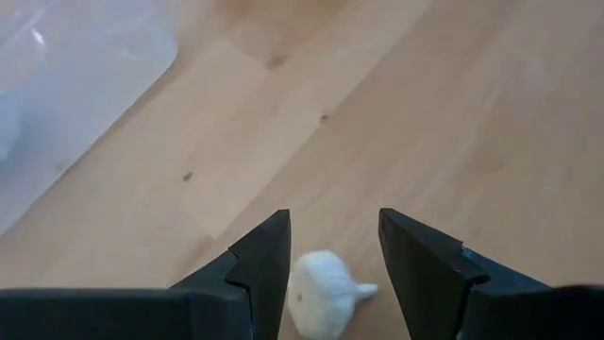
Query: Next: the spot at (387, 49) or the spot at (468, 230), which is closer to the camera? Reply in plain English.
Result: The spot at (468, 230) is the nearer one.
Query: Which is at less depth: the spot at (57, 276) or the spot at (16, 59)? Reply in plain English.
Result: Looks like the spot at (57, 276).
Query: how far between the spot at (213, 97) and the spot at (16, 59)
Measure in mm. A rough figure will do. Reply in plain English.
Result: Just about 139 mm.
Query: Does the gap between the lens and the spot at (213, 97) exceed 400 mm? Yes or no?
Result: no
